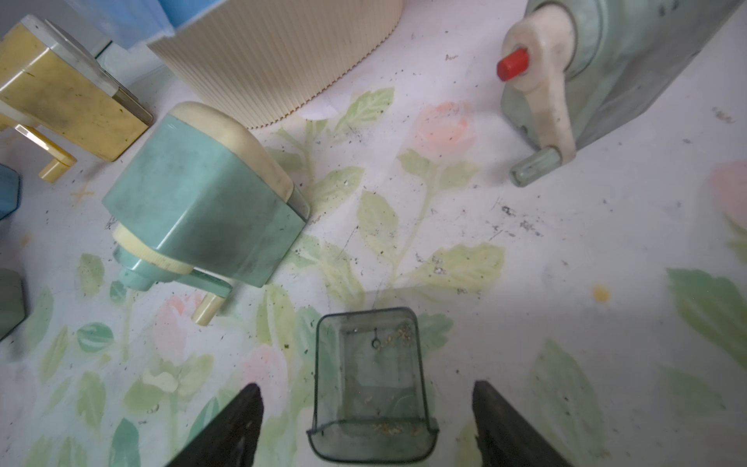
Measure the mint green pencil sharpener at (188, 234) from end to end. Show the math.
Actual span ≈ 8.4 cm
Opposite edges: (148, 288), (259, 142)
Span in pixels = sqrt((259 - 148)^2 + (288 - 142)^2) = 183 px
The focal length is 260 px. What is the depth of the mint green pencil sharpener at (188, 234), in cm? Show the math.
Distance from the camera = focal length * actual span / span in pixels = 260 * 8.4 / 183 = 11.9 cm
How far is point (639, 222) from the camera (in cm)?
13.7
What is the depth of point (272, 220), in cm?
14.5
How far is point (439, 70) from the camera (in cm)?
19.7
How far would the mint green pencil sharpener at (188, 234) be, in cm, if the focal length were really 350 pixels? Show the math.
Distance from the camera = focal length * actual span / span in pixels = 350 * 8.4 / 183 = 16.1 cm
